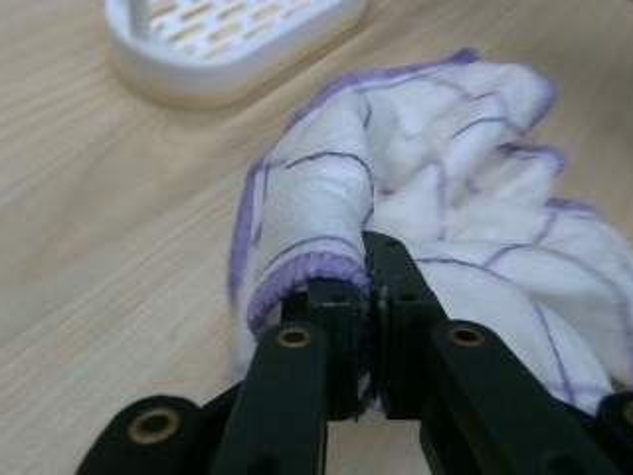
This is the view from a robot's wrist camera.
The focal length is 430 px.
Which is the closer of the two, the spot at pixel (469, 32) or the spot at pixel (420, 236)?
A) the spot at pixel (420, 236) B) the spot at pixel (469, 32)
A) the spot at pixel (420, 236)
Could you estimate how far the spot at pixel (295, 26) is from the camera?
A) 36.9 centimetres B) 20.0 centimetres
B) 20.0 centimetres
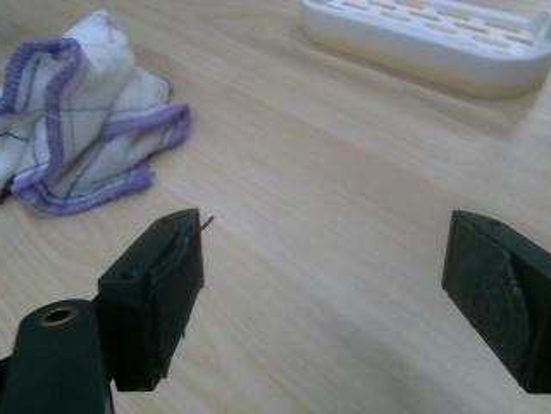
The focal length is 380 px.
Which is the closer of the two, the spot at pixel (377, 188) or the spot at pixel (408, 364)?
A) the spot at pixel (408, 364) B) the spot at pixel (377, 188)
A) the spot at pixel (408, 364)
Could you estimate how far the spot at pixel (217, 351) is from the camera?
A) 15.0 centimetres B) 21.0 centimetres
A) 15.0 centimetres
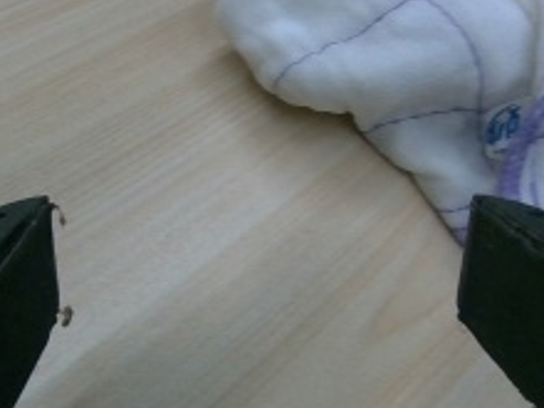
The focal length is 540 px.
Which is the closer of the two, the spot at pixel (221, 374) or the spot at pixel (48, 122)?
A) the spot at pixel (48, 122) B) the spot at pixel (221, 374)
B) the spot at pixel (221, 374)
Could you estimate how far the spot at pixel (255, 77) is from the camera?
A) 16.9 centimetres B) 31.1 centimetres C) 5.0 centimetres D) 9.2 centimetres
A) 16.9 centimetres
